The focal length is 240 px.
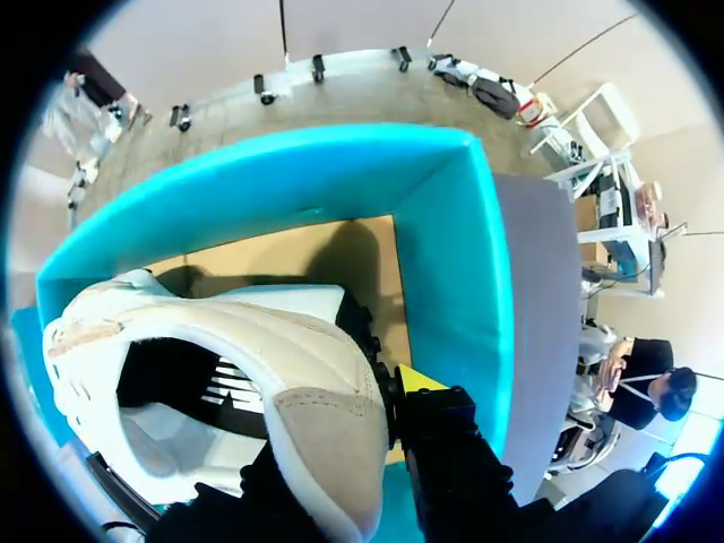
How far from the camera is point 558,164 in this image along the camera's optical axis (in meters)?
1.233

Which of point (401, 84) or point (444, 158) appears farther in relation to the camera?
point (401, 84)

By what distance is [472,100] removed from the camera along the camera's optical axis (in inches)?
43.03

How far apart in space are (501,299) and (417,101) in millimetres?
1360

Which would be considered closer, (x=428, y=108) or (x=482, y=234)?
(x=482, y=234)

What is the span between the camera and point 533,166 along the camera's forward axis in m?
1.179

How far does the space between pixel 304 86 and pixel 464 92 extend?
0.956m

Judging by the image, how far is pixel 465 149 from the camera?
0.286 ft

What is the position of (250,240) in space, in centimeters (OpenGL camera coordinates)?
(-11.5, 3.5, -19.3)

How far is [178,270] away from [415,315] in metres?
0.236

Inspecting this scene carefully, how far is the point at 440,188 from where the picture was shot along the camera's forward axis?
0.383 ft

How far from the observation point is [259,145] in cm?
6.9

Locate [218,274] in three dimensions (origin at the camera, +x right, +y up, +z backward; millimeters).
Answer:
(-148, 4, -188)

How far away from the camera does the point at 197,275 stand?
0.183 m

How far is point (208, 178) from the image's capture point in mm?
72

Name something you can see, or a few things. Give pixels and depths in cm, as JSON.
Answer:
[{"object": "white shoe", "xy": [227, 352], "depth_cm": 5.8}]

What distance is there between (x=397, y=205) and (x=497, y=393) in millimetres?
152

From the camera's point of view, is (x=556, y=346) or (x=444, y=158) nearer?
(x=444, y=158)
